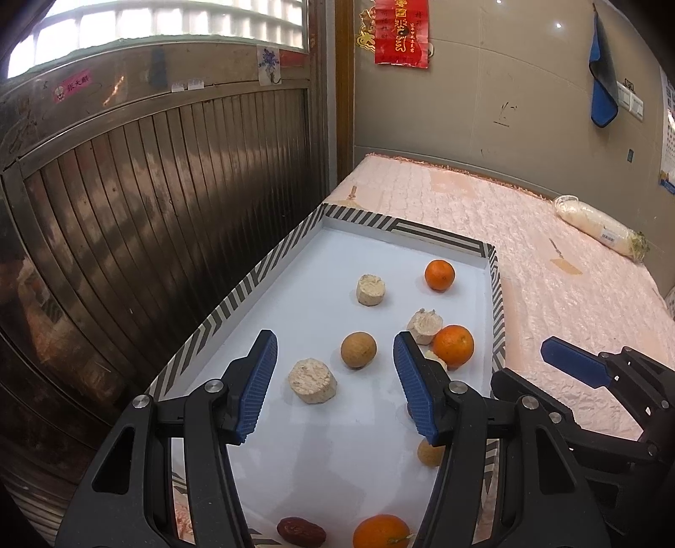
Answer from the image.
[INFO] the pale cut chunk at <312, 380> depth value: 16.5 cm
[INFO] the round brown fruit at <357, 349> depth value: 18.2 cm
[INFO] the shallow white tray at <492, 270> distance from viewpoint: 25.1 cm
